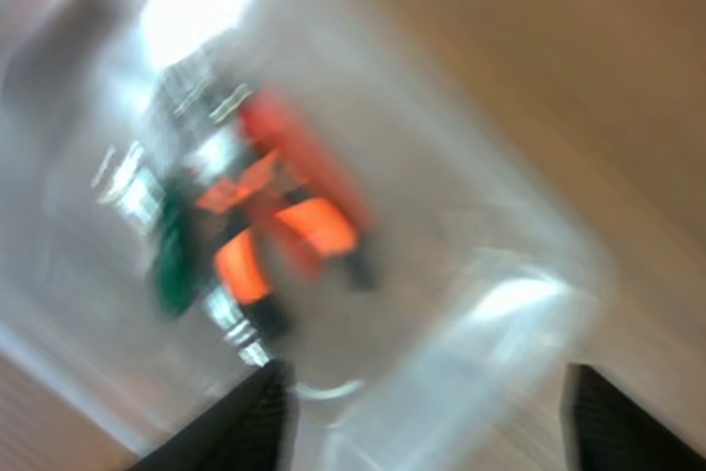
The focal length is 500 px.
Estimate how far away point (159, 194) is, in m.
0.285
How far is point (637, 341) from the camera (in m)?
0.319
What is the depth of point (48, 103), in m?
0.278
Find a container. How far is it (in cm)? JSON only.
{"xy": [417, 355], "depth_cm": 30.5}
